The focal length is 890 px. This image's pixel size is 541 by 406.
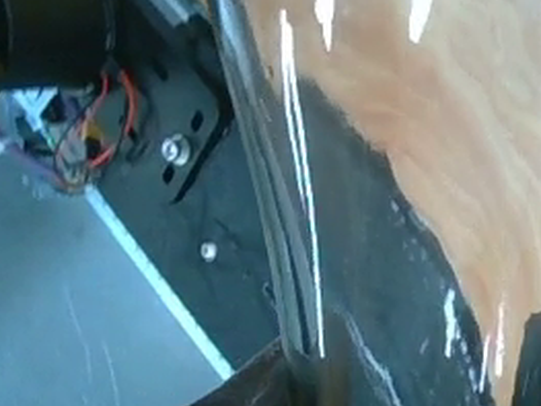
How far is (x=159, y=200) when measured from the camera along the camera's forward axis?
0.475 m

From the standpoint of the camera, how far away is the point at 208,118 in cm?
43.4

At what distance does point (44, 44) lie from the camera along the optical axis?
17.00 inches

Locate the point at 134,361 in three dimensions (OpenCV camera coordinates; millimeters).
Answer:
(-71, 87, 514)

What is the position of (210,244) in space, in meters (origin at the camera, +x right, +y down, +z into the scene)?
(-0.027, 0.020, 0.453)

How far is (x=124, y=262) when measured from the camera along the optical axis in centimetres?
50.6

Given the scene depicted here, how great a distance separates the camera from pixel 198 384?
1.566ft

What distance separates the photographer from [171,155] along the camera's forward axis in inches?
17.96

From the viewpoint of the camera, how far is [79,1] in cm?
44.5

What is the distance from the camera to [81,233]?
0.530 m

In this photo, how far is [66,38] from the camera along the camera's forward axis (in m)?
0.441
